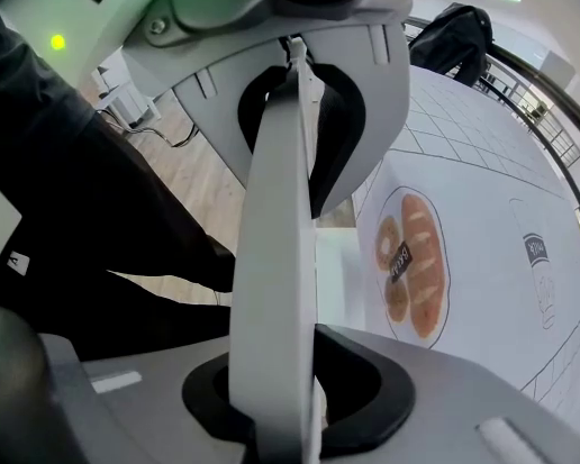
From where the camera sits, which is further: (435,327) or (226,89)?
(435,327)

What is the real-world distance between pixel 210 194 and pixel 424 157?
3.784ft

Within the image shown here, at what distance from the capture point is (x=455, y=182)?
0.465 feet

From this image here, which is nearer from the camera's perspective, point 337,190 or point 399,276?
point 337,190

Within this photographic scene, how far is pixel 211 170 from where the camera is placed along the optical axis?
116.5 centimetres

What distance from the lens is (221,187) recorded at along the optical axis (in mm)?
1088

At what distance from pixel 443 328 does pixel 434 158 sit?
0.19m

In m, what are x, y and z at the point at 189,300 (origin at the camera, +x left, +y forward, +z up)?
(0.567, 0.840, -0.377)

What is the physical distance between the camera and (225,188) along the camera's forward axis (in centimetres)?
108.1

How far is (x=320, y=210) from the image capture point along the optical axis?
4.28 inches

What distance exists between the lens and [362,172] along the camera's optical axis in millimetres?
83

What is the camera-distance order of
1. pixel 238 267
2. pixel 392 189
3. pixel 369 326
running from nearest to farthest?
pixel 238 267
pixel 392 189
pixel 369 326

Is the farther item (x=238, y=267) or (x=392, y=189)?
(x=392, y=189)

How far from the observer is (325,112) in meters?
0.09

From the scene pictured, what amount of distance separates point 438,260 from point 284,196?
0.14 meters

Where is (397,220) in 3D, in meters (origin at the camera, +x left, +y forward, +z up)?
(-0.107, 0.151, 0.012)

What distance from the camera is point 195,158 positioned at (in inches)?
48.94

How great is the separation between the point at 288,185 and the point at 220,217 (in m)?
1.02

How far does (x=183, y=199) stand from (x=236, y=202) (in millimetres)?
425

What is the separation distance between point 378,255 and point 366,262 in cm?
4.5

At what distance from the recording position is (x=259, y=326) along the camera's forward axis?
0.147 feet

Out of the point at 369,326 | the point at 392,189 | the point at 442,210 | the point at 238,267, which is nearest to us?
the point at 238,267

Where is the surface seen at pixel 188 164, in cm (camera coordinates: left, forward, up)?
(82.2, 122.9, 54.6)
